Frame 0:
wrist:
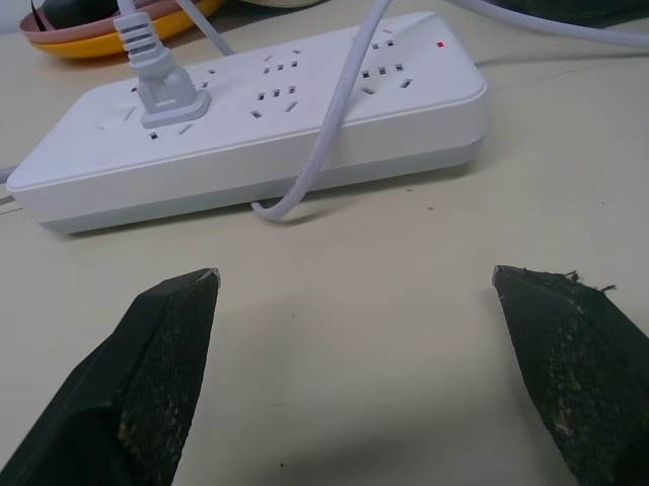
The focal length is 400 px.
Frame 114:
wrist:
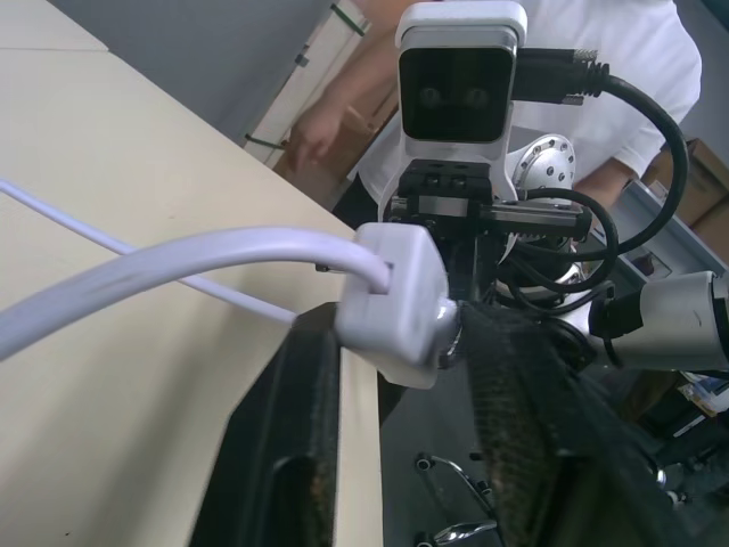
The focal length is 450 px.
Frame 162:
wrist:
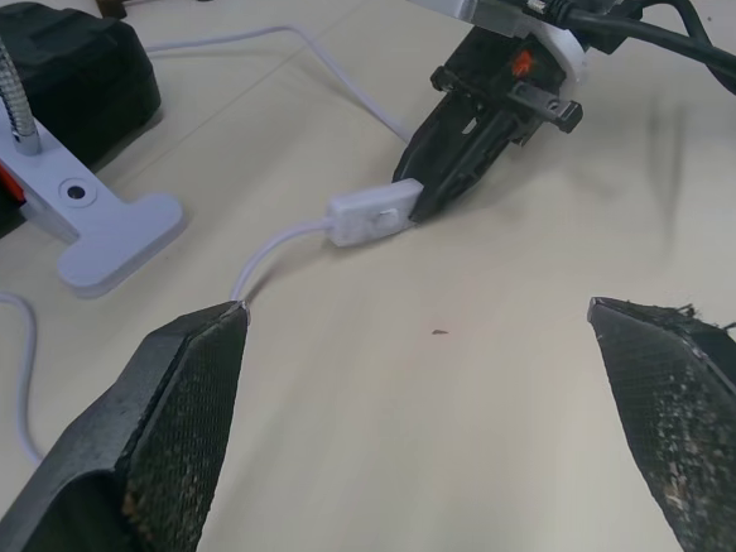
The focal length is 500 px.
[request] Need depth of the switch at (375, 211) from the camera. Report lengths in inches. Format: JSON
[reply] {"value_in": 10.1}
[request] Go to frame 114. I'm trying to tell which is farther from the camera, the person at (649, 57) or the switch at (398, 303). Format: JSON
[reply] {"value": "person"}
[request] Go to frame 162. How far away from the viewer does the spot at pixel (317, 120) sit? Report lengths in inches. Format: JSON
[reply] {"value_in": 13.9}
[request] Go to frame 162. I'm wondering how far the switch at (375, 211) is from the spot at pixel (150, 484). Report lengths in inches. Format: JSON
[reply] {"value_in": 8.1}
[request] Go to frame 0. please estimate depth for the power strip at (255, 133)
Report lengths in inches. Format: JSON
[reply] {"value_in": 5.9}
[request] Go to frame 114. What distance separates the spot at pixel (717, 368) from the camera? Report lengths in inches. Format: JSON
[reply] {"value_in": 11.0}
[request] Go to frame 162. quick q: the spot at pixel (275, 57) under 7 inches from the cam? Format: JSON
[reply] {"value": false}
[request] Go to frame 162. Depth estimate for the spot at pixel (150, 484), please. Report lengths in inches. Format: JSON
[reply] {"value_in": 2.5}
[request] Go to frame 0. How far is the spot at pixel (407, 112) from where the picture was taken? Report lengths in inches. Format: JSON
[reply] {"value_in": 5.5}
